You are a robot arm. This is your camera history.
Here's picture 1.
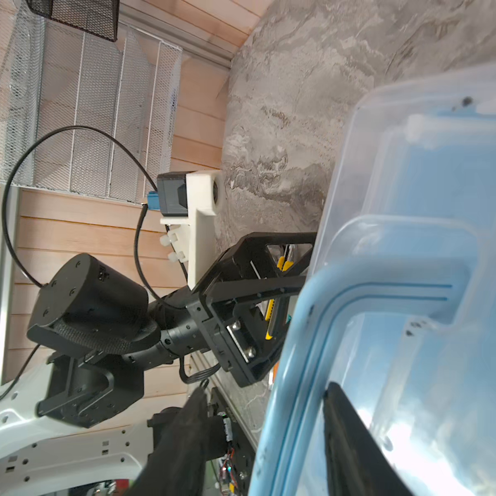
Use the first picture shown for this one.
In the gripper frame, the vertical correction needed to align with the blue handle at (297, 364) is 0.019 metres up.
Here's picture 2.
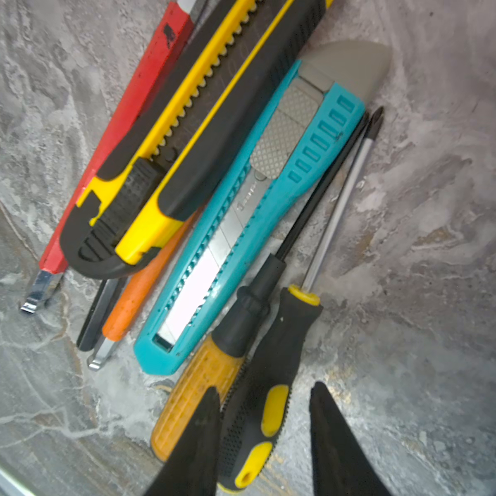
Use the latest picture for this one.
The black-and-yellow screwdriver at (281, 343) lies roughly 0.023 metres from the fingertips.
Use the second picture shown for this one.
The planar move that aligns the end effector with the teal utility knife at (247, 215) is 0.004 metres to the left and 0.045 metres up.
